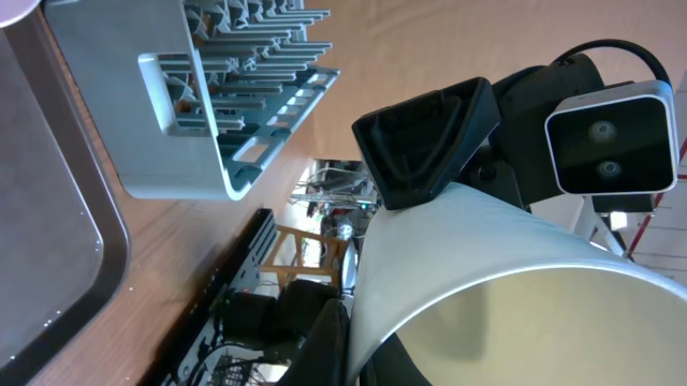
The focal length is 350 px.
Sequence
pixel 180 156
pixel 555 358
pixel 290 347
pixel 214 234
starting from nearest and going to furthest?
pixel 555 358 → pixel 180 156 → pixel 290 347 → pixel 214 234

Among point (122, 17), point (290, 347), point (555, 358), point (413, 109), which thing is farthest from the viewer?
point (290, 347)

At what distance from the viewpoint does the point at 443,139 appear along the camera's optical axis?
0.126 m

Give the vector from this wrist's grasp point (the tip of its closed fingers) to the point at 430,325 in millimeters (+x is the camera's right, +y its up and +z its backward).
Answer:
(32, -15, -34)

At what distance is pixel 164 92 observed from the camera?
26.3cm

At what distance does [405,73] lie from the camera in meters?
0.783

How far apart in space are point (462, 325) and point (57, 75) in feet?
0.973

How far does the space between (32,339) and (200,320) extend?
184 millimetres

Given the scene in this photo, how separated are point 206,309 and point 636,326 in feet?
1.420

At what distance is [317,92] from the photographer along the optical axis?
1.771 feet

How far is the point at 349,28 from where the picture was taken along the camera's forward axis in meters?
0.750

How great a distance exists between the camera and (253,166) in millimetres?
361

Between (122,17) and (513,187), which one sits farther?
(122,17)

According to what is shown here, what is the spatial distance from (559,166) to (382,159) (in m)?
0.093

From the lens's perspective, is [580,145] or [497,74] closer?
[580,145]

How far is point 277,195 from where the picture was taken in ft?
2.223

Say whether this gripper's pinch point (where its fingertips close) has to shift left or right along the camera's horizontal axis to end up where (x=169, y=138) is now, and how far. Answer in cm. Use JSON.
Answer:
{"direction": "left", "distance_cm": 14.1}

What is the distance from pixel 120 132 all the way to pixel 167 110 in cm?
4.7

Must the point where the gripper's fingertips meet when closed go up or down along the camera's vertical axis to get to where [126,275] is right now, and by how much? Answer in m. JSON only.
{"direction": "down", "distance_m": 0.038}

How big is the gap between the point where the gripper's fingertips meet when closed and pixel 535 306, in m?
0.060

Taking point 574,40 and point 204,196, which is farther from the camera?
point 574,40

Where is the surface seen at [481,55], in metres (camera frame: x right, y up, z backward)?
(0.288, 0.295, -0.739)

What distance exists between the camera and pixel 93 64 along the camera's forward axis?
248 mm

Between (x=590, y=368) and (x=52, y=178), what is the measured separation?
318 mm

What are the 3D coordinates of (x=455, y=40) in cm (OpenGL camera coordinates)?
(23.0, 32.3, -73.0)

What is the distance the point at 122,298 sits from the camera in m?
0.316

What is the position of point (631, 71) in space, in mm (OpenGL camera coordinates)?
(573, 246, -693)
